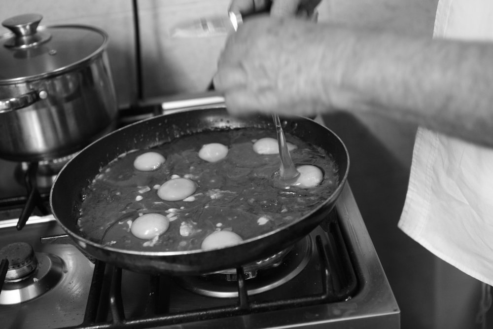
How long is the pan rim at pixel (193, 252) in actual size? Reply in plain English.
The longest visible dimension of the pan rim at pixel (193, 252) is 25.8cm.

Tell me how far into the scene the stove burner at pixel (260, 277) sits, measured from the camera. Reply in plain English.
Seen from the camera, the stove burner at pixel (260, 277) lies at a depth of 75.8cm.

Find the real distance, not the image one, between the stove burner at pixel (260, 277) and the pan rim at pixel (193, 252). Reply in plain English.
The real-world distance between the stove burner at pixel (260, 277) and the pan rim at pixel (193, 252) is approximately 12.7cm.

